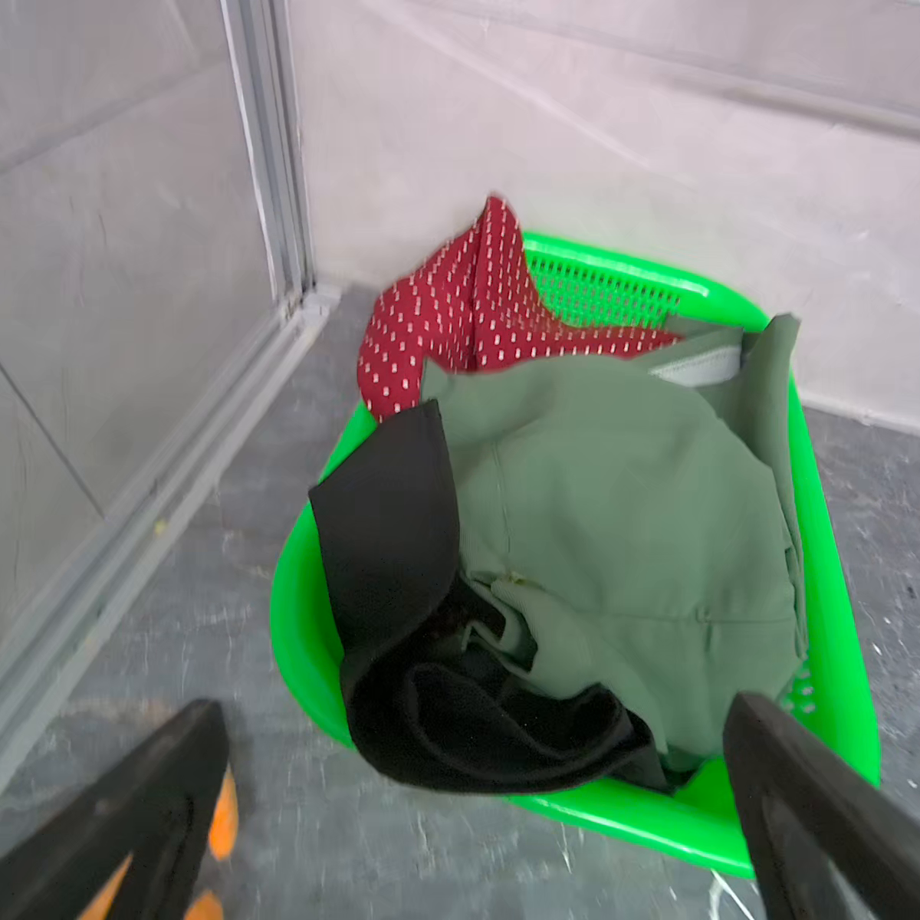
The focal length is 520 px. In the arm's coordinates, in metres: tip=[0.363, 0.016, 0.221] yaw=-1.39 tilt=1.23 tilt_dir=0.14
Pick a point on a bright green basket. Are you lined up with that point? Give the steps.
Bright green basket: at (597, 285)
Where the gripper would land if lowered vertically: (422, 871)
Gap right in the image ≈ 0.110 m
Gap up in the image ≈ 0.340 m
Image right, in the arm's axes = (cos(yaw), sin(yaw)) = (cos(-1.39), sin(-1.39)) = (0.180, -0.984)
Image up, in the arm's axes = (-sin(yaw), cos(yaw)) = (0.984, 0.180)
Move = gap right × image right + gap up × image up = 0.110 × (0.180, -0.984) + 0.340 × (0.984, 0.180) = (0.354, -0.047) m
Target = tip + move = (0.363, 0.016) + (0.354, -0.047) = (0.717, -0.031) m
Length of the move = √(0.354² + (-0.047)²) = 0.357 m
Lined up (within 0.02 m)? 0.357 ≥ 0.02, so no
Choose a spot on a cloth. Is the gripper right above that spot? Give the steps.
Cloth: at (464, 314)
Where the gripper would land if lowered vertically: (422, 871)
Gap right in the image ≈ 0.004 m
Gap up in the image ≈ 0.277 m
Image right, in the arm's axes = (cos(yaw), sin(yaw)) = (cos(-1.39), sin(-1.39)) = (0.180, -0.984)
Image up, in the arm's axes = (-sin(yaw), cos(yaw)) = (0.984, 0.180)
Move = gap right × image right + gap up × image up = 0.004 × (0.180, -0.984) + 0.277 × (0.984, 0.180) = (0.273, 0.046) m
Target = tip + move = (0.363, 0.016) + (0.273, 0.046) = (0.636, 0.062) m
Length of the move = √(0.273² + 0.046²) = 0.277 m
Lined up (within 0.02 m)? 0.277 ≥ 0.02, so no
